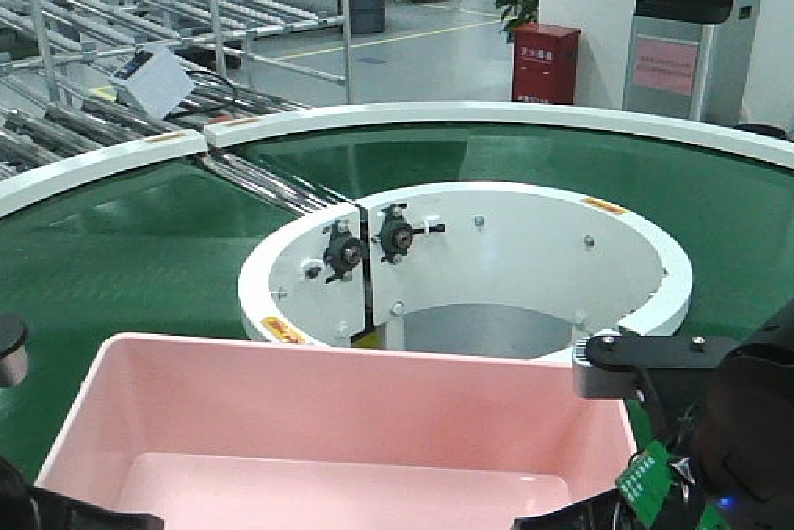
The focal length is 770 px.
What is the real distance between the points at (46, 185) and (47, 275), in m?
0.330
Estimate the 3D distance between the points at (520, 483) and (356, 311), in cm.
81.1
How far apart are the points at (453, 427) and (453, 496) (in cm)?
4.8
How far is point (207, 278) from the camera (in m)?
1.130
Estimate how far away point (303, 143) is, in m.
1.753
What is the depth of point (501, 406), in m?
0.516
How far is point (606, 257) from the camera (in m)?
1.263
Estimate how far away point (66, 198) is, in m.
1.412
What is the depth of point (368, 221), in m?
1.286
